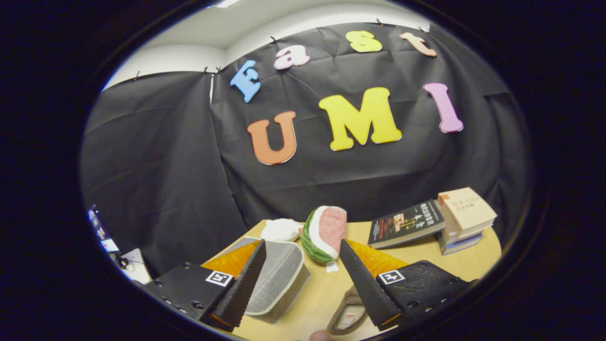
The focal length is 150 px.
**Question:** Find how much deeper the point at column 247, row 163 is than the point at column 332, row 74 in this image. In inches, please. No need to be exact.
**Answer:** Close to 12 inches.

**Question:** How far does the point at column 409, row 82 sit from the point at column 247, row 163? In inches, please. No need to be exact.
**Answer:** About 43 inches apart.

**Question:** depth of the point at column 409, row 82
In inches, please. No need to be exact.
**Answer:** Roughly 19 inches from the viewpoint.

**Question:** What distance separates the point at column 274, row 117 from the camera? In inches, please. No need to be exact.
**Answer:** It's roughly 33 inches from the lens.

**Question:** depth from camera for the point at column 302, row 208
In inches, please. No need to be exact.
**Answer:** Around 34 inches.

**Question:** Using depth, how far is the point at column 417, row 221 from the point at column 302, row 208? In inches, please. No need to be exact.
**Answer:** About 24 inches, straight-line.

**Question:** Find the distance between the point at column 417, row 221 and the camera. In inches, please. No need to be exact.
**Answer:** Depth: 14 inches.

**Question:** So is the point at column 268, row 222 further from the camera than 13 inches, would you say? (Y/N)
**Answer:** Y

